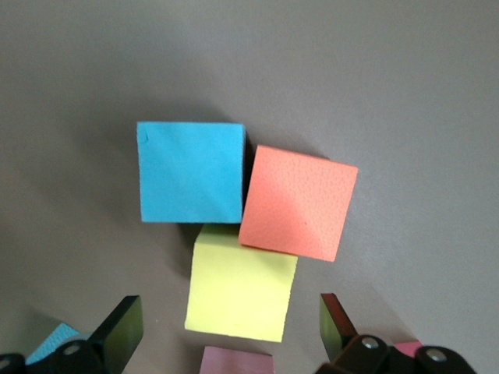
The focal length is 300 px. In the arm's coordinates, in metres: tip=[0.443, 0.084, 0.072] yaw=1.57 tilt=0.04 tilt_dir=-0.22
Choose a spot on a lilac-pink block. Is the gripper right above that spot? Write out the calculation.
Lilac-pink block: pixel (219, 360)
Spot straight below the gripper: (233, 278)
Offset right in the picture ≈ -0.017 m
Offset up in the picture ≈ -0.099 m
Picture right, in the arm's axes = (cos(yaw), sin(yaw)) = (cos(1.57), sin(1.57)) = (0.001, 1.000)
Picture up, in the arm's axes = (-sin(yaw), cos(yaw)) = (-1.000, 0.001)
Move = offset right × picture right + offset up × picture up = -0.017 × (0.001, 1.000) + (-0.099) × (-1.000, 0.001) = (0.099, -0.017) m
Goal = tip + move = (0.443, 0.084) + (0.099, -0.017) = (0.542, 0.067) m
Distance to move = √(0.099² + (-0.017)²) = 0.100 m
Lined up (within 0.02 m)? 0.100 ≥ 0.02, so no
